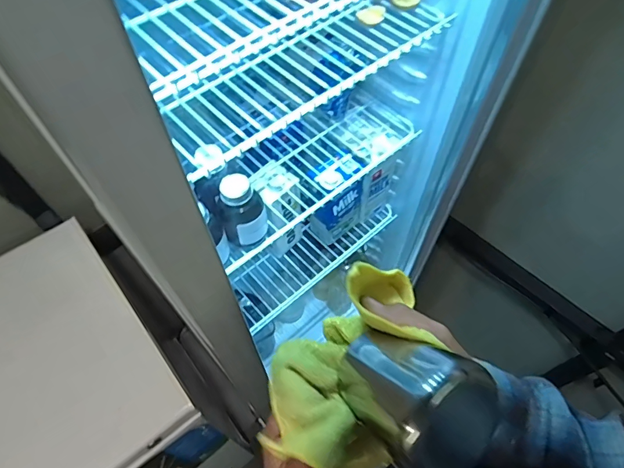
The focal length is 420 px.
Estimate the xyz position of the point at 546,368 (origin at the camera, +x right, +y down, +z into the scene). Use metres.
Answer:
(0.583, 0.336, 1.030)

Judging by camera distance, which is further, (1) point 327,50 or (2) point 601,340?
(2) point 601,340

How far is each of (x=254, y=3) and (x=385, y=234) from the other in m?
0.670

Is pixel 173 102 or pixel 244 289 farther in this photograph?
pixel 244 289

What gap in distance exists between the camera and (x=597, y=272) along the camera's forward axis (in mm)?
852

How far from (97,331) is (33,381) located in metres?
0.173

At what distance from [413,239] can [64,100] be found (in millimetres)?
836

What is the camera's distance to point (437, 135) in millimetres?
709

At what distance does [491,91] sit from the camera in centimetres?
58.0

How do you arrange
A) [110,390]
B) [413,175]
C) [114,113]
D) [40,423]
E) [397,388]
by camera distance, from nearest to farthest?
[114,113]
[397,388]
[413,175]
[40,423]
[110,390]

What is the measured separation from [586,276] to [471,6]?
24.78 inches

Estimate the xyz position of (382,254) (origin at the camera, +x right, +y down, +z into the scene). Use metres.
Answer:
(0.197, 0.059, 1.155)

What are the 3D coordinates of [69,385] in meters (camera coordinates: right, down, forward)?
(-0.574, 0.360, 0.978)

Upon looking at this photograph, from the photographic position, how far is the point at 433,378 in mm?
256

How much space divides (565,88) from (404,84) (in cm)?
25.0

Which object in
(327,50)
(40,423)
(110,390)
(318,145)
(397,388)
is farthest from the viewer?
(110,390)

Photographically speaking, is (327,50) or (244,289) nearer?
(327,50)

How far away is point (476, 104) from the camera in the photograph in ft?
1.994

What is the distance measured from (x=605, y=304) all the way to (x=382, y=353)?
2.668ft

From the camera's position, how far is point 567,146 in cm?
72.4

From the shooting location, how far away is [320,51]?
20.61 inches

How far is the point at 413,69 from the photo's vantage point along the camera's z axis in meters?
0.660

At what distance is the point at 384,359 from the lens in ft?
0.949
